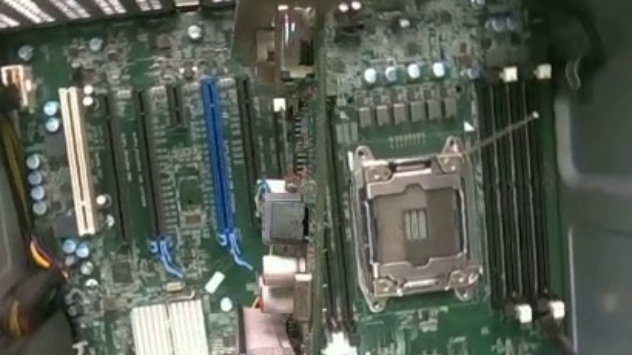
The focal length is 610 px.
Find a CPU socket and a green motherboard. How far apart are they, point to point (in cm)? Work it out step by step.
CPU socket: pixel (413, 209), depth ≈ 37.2 cm
Green motherboard: pixel (158, 139), depth ≈ 36.6 cm
Gap in the image plane ≈ 16.1 cm
Depth gap = 37.2 - 36.6 = 0.6 cm
Total distance = sqrt(gap in the image plane^2 + depth gap^2) = sqrt(16.1^2 + 0.6^2) = 16.1 cm
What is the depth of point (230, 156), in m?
0.367
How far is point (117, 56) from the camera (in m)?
0.361
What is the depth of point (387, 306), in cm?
37.9
